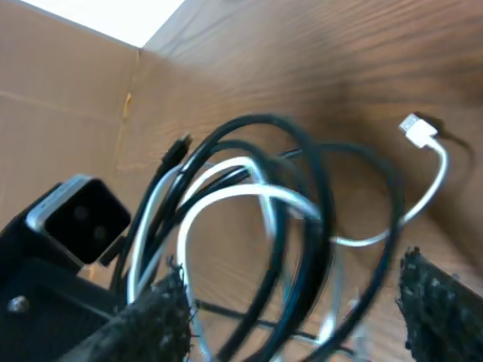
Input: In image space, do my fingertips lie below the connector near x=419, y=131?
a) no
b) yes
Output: b)
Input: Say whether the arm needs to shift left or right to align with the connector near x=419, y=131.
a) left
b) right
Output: b)
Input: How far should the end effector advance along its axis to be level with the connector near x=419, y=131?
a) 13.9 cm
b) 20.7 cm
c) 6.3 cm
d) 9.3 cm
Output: a)
